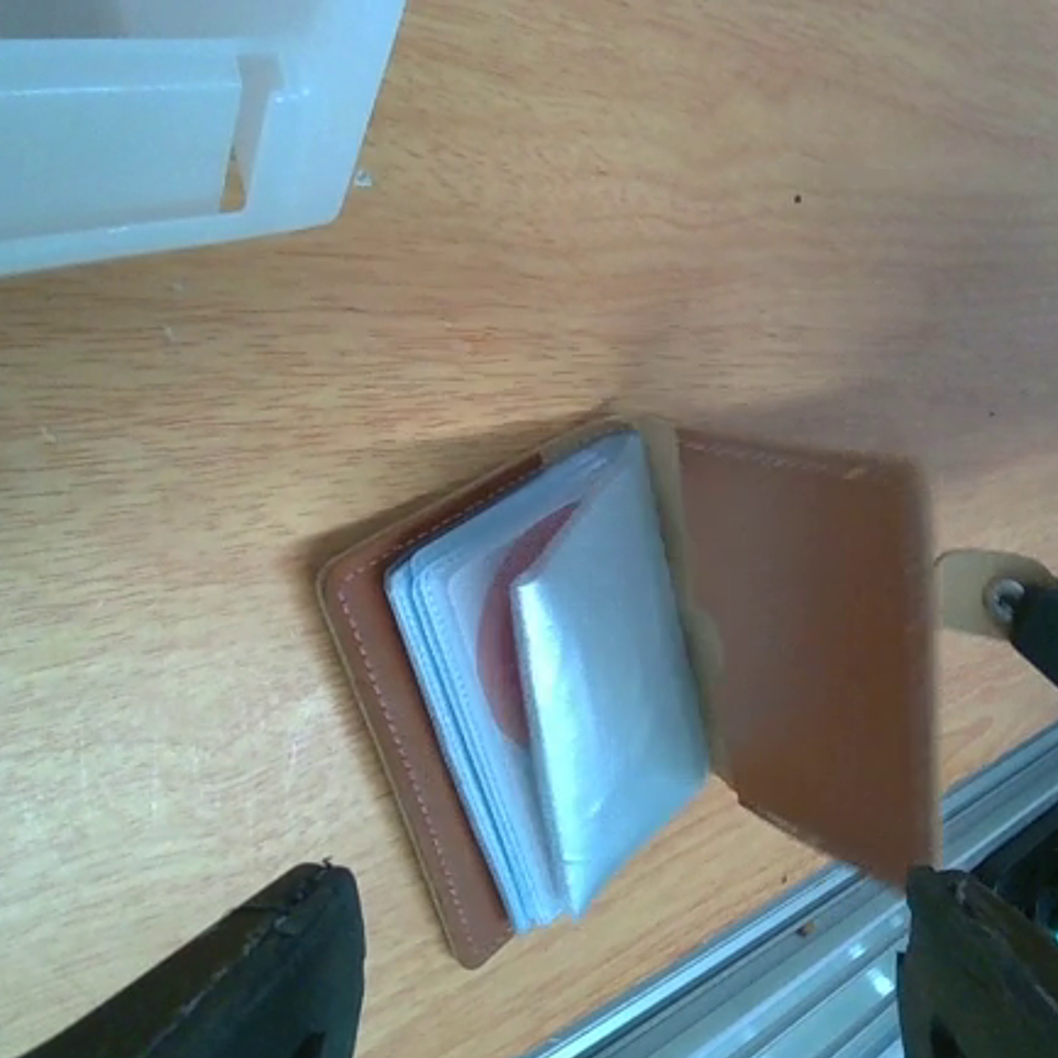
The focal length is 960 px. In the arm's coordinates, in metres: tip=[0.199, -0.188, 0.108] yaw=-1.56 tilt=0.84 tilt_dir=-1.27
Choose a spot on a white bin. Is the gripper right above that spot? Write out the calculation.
White bin: pixel (25, 133)
Spot straight below the gripper: (202, 679)
Offset right in the image ~ -0.028 m
Offset up in the image ~ 0.076 m
Image right, in the arm's axes = (cos(yaw), sin(yaw)) = (cos(-1.56), sin(-1.56)) = (0.011, -1.000)
Image up, in the arm's axes = (-sin(yaw), cos(yaw)) = (1.000, 0.011)
Move = offset right * image right + offset up * image up = -0.028 * (0.011, -1.000) + 0.076 * (1.000, 0.011) = (0.076, 0.029) m
Goal = tip + move = (0.199, -0.188) + (0.076, 0.029) = (0.275, -0.159) m
Length of the move = sqrt(0.076**2 + 0.029**2) = 0.081 m
Lined up (within 0.02 m)? 0.081 >= 0.02, so no
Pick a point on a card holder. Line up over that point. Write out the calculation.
Card holder: pixel (795, 543)
Spot straight below the gripper: (202, 679)
Offset right in the image ~ 0.097 m
Offset up in the image ~ 0.018 m
Image right, in the arm's axes = (cos(yaw), sin(yaw)) = (cos(-1.56), sin(-1.56)) = (0.011, -1.000)
Image up, in the arm's axes = (-sin(yaw), cos(yaw)) = (1.000, 0.011)
Move = offset right * image right + offset up * image up = 0.097 * (0.011, -1.000) + 0.018 * (1.000, 0.011) = (0.019, -0.097) m
Goal = tip + move = (0.199, -0.188) + (0.019, -0.097) = (0.218, -0.285) m
Length of the move = sqrt(0.019**2 + (-0.097)**2) = 0.099 m
Lined up already (within 0.02 m)? 0.099 >= 0.02, so no
